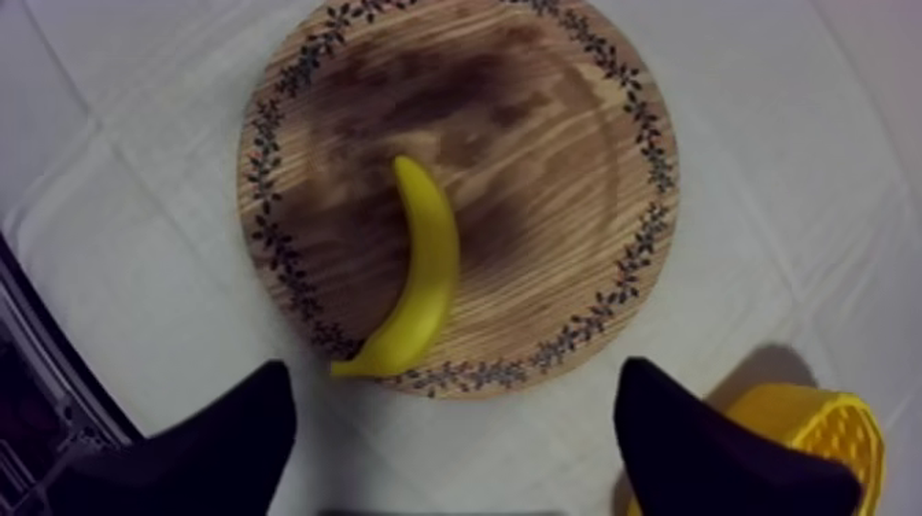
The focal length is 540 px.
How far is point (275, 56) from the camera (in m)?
0.32
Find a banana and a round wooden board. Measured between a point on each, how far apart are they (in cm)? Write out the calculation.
Banana: at (395, 347), depth ≈ 31.6 cm
Round wooden board: at (497, 88), depth ≈ 34.9 cm
Gap across the image ≈ 18.0 cm
Depth gap = 34.9 - 31.6 = 3.3 cm
Distance = √(gap across the image² + depth gap²) = √(18.0² + 3.3²) = 18.3 cm
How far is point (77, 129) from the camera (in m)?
0.31
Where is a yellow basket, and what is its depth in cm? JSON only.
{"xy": [814, 420], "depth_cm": 29.0}
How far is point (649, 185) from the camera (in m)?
0.36
